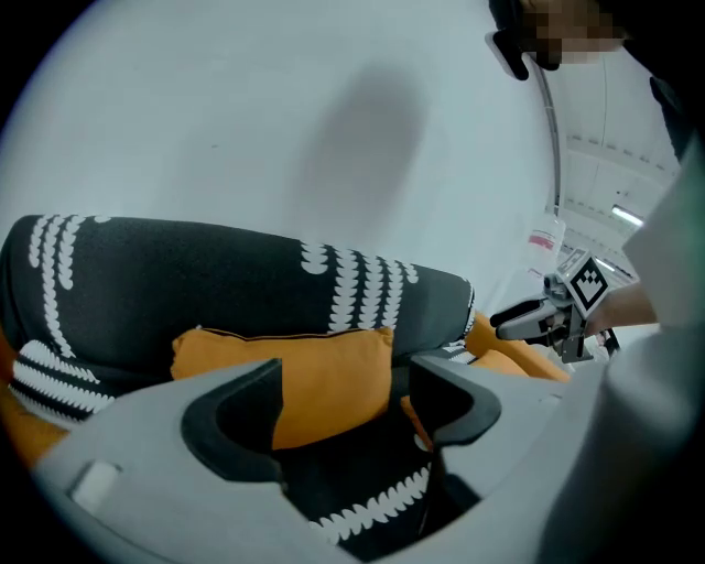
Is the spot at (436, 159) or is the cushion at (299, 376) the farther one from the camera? The spot at (436, 159).
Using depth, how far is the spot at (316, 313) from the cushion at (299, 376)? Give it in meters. ~0.116 m.
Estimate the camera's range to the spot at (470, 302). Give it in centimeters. ~65.0 cm.
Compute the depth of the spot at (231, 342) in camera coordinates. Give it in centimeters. ~17.6 cm.
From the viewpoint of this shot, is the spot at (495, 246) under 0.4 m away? No.
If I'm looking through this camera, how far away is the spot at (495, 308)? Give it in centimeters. ~105.2 cm.
